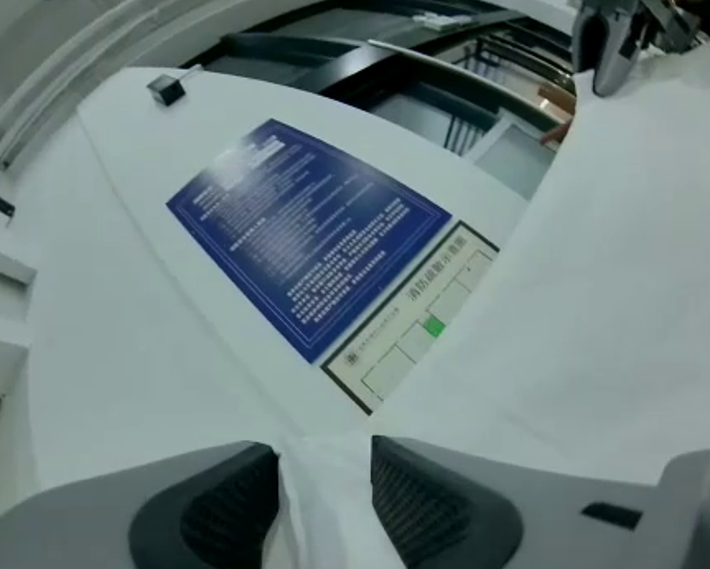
depth at the spot at 231,324 ... 32.5 centimeters.
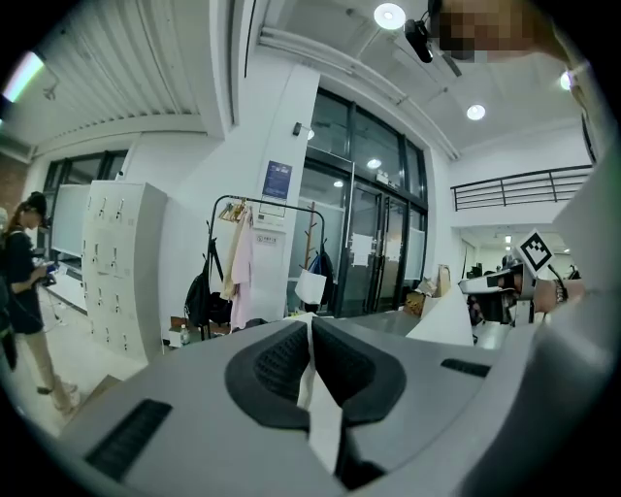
depth at the spot at 274,157 ... 163.1 centimeters.
